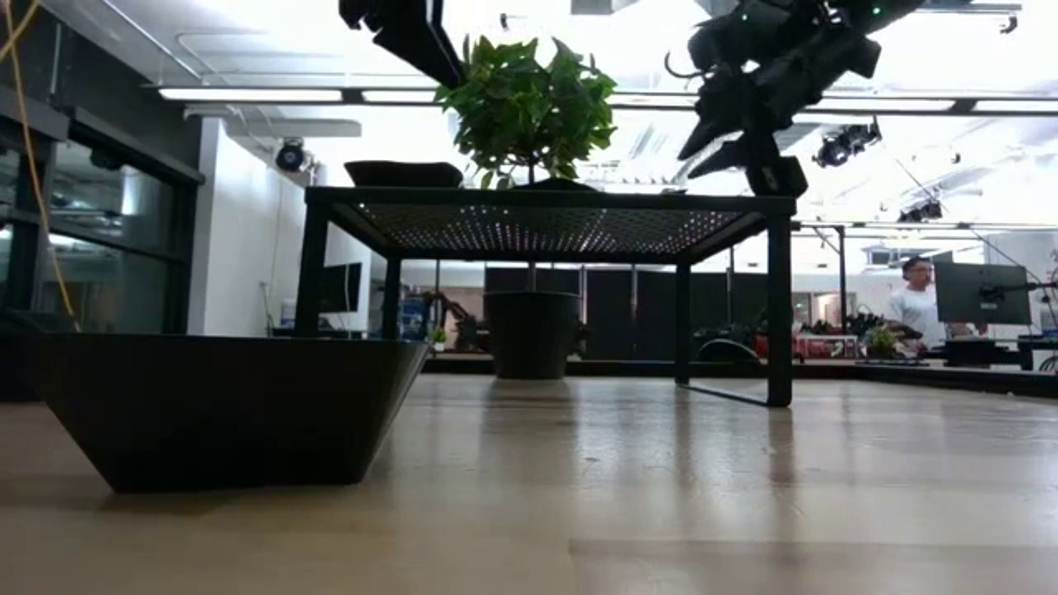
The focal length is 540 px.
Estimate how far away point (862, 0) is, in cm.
49.4
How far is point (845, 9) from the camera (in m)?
0.508
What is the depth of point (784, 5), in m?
0.560
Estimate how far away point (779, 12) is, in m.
0.550
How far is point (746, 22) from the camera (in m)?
0.565
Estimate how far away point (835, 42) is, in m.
0.514
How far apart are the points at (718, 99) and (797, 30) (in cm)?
13.0
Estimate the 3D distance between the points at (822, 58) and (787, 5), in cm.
8.9
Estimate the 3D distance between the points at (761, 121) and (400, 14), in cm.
34.4
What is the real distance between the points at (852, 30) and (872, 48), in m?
0.026
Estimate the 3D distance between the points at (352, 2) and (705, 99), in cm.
33.3
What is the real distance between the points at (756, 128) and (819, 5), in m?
0.125
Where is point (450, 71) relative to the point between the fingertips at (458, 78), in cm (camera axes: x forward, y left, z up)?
-2.4, 0.4, -0.4
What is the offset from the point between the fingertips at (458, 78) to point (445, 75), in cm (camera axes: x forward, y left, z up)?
-2.2, 0.9, -0.6
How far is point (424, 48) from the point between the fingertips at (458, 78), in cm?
4.6
